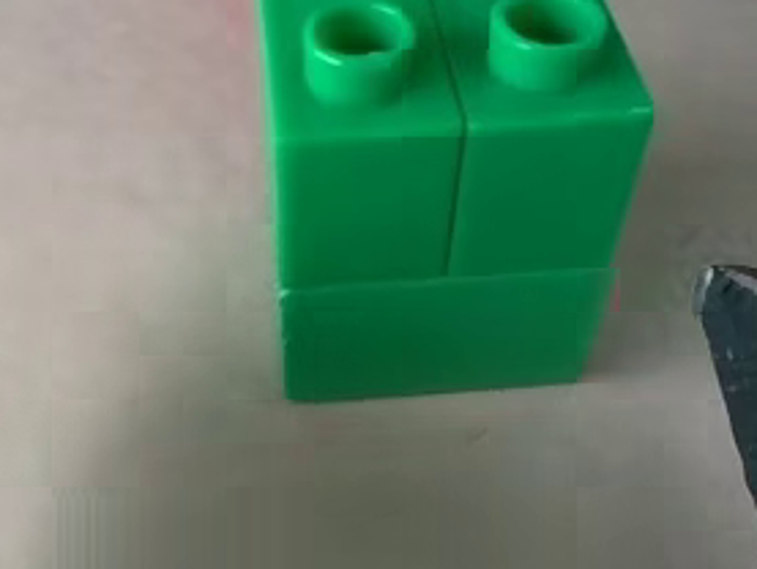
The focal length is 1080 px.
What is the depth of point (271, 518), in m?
0.10
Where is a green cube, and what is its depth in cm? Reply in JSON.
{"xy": [449, 335], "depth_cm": 10.8}
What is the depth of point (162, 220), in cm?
13.3
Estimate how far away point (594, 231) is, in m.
0.10
